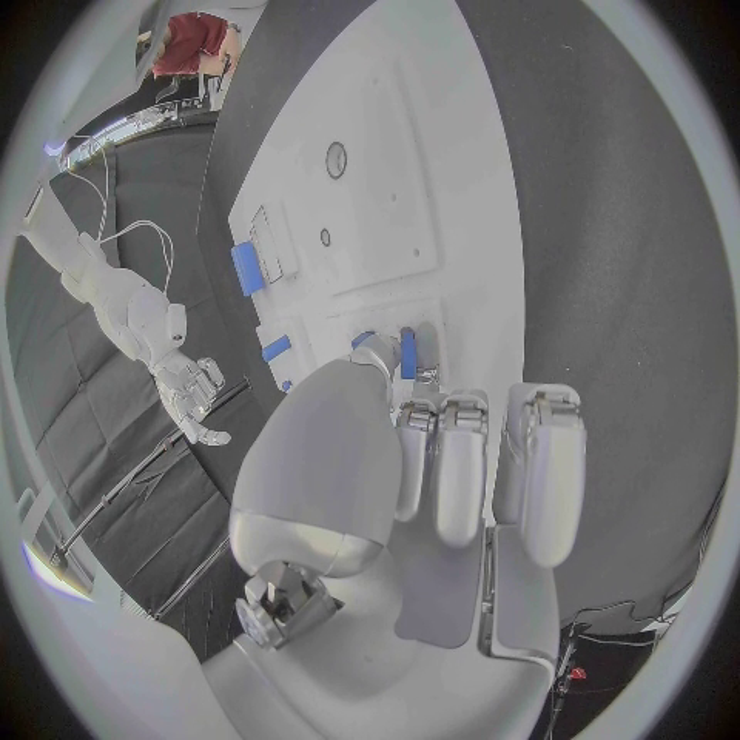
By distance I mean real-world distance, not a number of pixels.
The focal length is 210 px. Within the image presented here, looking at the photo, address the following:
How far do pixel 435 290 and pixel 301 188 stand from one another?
5.58 inches

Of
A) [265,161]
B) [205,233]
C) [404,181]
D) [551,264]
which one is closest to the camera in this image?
[551,264]

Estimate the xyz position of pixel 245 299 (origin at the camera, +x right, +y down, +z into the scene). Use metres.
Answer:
(-0.258, -0.114, 0.365)

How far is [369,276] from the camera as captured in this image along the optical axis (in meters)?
0.149

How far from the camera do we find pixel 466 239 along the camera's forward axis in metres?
0.105

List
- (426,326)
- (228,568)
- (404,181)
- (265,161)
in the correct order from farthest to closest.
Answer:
(228,568) > (265,161) > (426,326) > (404,181)

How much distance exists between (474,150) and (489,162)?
0.010m

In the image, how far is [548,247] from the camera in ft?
0.270

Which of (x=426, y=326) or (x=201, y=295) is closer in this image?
(x=426, y=326)

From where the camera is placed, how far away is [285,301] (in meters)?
0.252

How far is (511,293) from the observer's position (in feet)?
0.333

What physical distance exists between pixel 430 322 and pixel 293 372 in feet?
0.736

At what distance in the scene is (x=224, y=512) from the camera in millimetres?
881

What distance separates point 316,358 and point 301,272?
0.087 metres

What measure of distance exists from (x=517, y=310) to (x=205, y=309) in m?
1.241

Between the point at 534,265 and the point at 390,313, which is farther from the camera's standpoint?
the point at 390,313

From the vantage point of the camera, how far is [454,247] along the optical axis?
111 millimetres

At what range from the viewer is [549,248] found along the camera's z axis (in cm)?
8.2

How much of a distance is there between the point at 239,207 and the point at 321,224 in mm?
219

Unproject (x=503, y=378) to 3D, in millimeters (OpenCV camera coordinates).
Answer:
(86, 4, 123)

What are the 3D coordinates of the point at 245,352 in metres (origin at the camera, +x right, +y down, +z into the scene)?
(-0.349, -0.039, 0.506)

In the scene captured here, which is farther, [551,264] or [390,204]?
[390,204]

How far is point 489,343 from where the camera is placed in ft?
0.394
